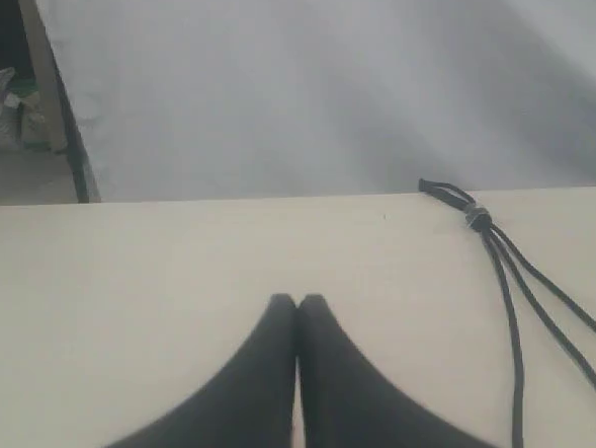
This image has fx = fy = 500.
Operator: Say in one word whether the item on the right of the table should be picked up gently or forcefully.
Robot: Gently
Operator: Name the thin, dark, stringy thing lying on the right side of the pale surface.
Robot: It is a bundle of dark cords gathered together near one end.
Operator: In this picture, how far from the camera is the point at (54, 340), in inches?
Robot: 16.9 in
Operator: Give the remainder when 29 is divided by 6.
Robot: The remainder is 5
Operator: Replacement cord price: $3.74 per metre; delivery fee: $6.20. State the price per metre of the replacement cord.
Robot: The replacement cord costs $3.74 per metre.
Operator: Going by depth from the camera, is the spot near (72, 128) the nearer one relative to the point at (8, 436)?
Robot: no
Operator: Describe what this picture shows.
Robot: A dark gripper points over a pale tabletop with a bundle of dark cords on the right and a whitish-grey sheet or panel behind it.
